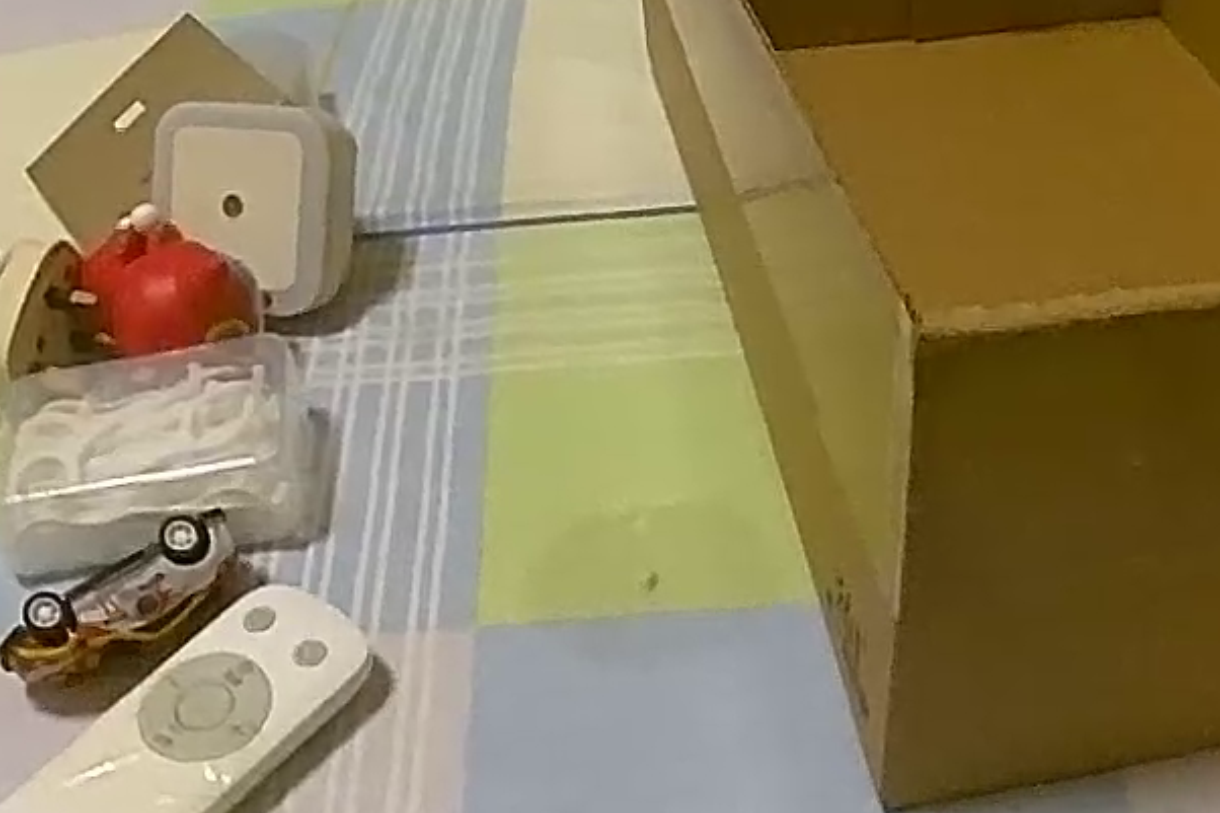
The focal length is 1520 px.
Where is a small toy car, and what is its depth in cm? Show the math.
Position in the image: (159, 588)
Edge pixels: (5, 668), (229, 549)
Apparent size = sqrt((229 - 5)^2 + (668 - 549)^2) = 254 px
Actual size: about 6.2 cm
Distance = focal length * actual size / apparent size = 1520 * 6.2 / 254 = 37.1 cm
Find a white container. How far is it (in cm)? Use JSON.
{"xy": [124, 442], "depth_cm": 39.7}
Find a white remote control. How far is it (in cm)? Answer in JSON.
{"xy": [270, 672], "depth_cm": 34.4}
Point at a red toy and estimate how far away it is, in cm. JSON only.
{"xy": [159, 297], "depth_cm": 41.4}
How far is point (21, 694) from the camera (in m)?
0.367
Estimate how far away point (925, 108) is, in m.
0.502
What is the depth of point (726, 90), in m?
0.357
